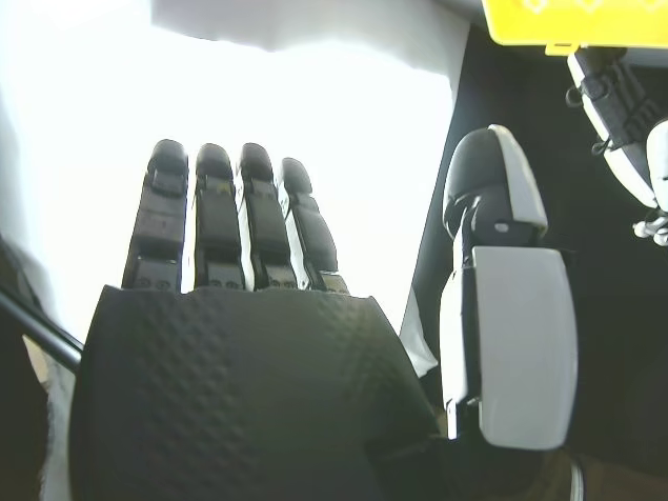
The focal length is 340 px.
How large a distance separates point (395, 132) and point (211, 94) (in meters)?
0.261

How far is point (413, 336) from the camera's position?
26.78 inches

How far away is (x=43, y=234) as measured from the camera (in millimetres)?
291

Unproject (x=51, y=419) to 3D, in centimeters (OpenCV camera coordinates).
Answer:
(-30.1, 17.9, 32.9)

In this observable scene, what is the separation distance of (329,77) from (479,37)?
11.86 inches

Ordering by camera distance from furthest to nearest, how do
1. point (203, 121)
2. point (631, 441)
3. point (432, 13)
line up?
point (631, 441), point (432, 13), point (203, 121)

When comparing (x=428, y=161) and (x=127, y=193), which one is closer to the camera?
(x=127, y=193)

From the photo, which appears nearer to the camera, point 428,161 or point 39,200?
point 39,200

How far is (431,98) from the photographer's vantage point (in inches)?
20.52

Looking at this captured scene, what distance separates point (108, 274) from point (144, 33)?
0.229m

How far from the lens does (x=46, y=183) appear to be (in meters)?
0.285

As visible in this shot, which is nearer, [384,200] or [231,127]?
[231,127]

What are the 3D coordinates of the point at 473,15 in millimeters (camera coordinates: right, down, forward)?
(209, -352, 498)

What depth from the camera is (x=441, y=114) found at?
21.15 inches

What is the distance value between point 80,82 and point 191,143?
10.3cm

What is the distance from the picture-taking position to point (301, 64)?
0.397m

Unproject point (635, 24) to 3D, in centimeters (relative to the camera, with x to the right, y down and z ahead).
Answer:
(26.1, -19.6, 27.5)

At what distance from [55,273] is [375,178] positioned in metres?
0.395

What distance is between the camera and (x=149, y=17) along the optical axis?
0.991 ft

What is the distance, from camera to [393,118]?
0.490 m

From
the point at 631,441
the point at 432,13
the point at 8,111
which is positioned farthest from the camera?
the point at 631,441

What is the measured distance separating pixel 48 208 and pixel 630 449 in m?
1.335

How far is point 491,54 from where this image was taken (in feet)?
1.844
